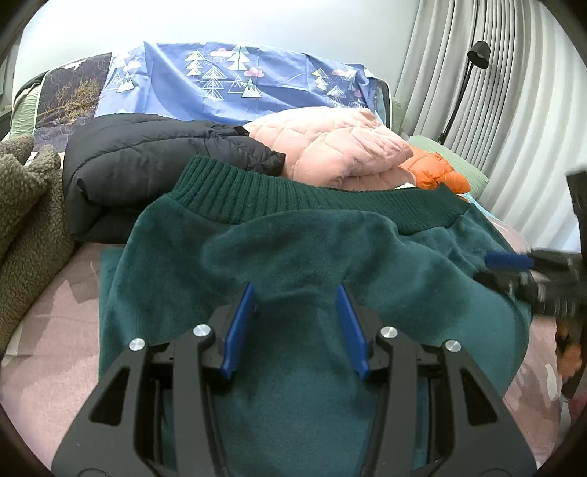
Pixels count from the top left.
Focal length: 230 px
Question: Let me know the depth of the pink quilted jacket near [330, 146]. A rough figure will do. Say it as you would aloud.
Answer: twenty-five centimetres

Question: Is the distance from the camera to the orange jacket near [437, 171] greater than the distance to the green sweater near [300, 264]? True or false?
Answer: true

Question: Between the black jacket near [146, 161] and point [364, 46], which is nearer the lens?
Answer: the black jacket near [146, 161]

